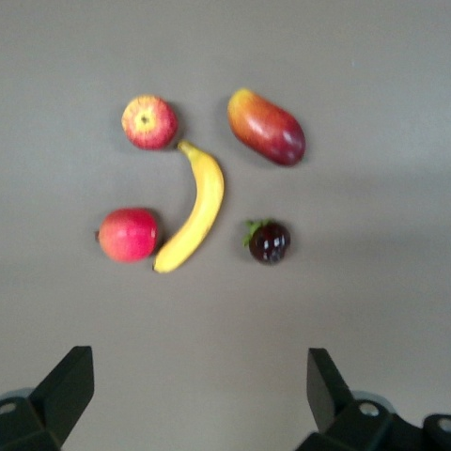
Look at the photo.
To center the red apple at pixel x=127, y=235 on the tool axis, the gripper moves 11.8 cm left and 2.6 cm up.
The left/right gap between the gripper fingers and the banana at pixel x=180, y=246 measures 4.9 cm left.
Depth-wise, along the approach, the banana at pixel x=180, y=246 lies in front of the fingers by 35.2 cm.
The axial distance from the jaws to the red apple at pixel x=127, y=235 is 32.4 cm.
